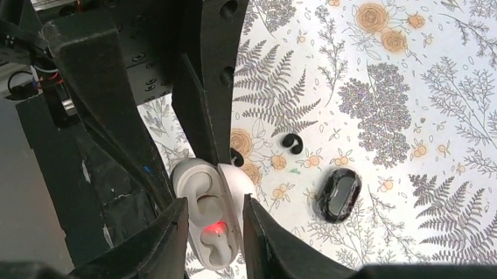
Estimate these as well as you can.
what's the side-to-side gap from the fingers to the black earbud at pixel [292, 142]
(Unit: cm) From here, 9.1 centimetres to the right.
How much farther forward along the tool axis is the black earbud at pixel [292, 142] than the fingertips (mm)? Around 207 millimetres forward.
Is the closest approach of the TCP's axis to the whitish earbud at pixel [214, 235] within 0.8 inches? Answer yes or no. no
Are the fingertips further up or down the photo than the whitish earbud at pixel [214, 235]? The fingertips are further up in the photo.
